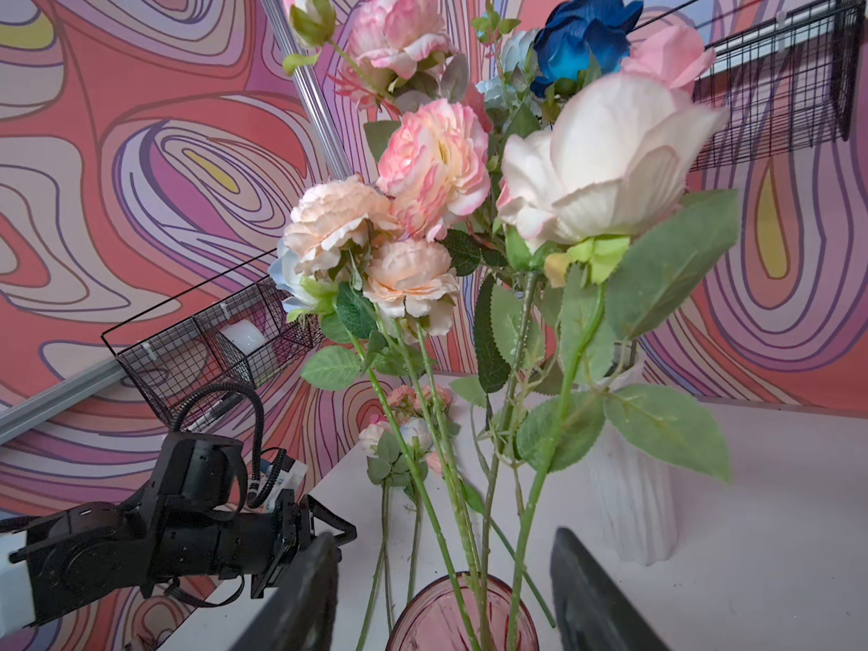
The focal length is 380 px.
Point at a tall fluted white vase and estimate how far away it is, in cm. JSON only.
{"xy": [635, 511], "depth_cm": 39.9}
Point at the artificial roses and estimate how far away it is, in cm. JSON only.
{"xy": [433, 163], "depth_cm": 21.3}
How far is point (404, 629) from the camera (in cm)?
25.1
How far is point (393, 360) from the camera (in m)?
0.276
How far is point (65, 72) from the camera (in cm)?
54.7
